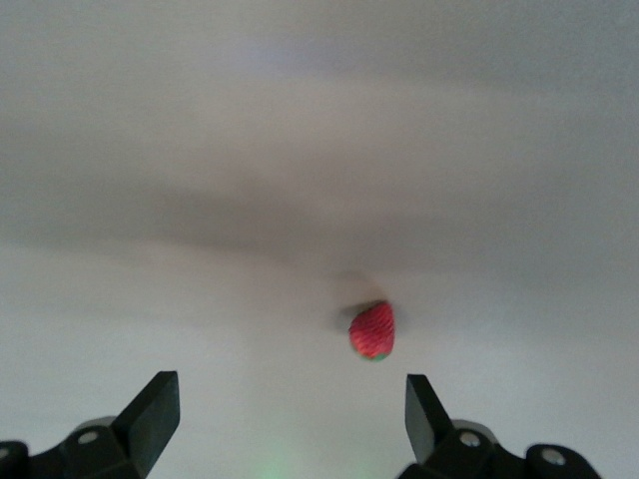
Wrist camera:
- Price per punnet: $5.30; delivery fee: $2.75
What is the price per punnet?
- The price per punnet is $5.30.
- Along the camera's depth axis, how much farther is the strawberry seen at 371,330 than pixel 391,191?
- Something like 41 mm.
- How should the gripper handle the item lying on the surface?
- Close the fingers slowly and grip it lightly, since soft fruit bruises easily if it is real.
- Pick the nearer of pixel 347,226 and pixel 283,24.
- The closer one is pixel 283,24.
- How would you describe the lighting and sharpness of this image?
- The lighting is dim and uneven with soft shadows, and the picture looks a little soft and grainy.
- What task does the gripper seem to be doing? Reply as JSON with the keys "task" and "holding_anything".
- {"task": "approaching a small red fruit, probably to pick it up", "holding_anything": false}
